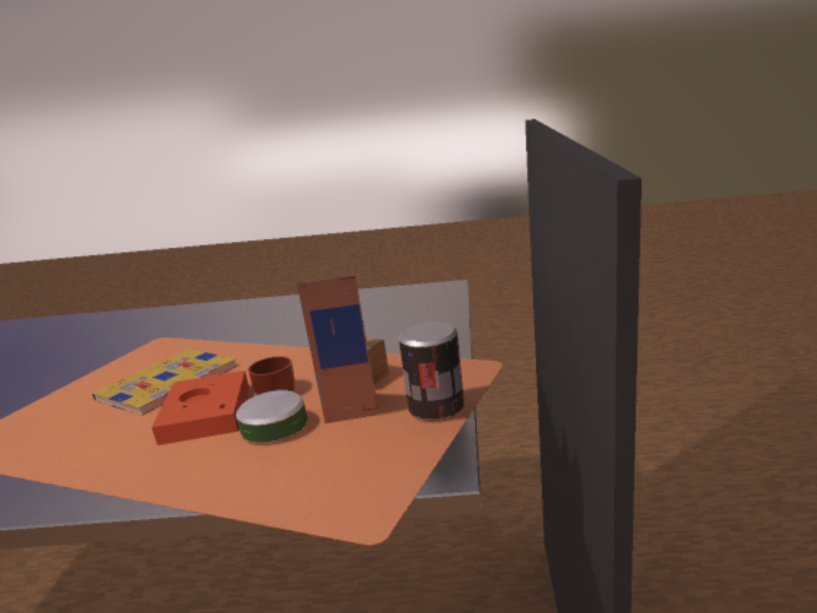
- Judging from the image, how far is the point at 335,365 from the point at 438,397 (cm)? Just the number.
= 14
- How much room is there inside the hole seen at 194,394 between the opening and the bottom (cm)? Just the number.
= 1
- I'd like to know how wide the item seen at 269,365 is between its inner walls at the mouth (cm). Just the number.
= 6
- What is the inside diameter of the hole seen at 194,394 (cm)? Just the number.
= 4
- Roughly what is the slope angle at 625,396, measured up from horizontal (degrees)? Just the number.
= 90
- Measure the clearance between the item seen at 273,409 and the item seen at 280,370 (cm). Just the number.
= 3
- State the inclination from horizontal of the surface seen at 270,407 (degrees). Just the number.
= 0
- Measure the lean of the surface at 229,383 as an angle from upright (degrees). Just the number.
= 90
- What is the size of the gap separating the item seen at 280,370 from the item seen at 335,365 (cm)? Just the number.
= 6
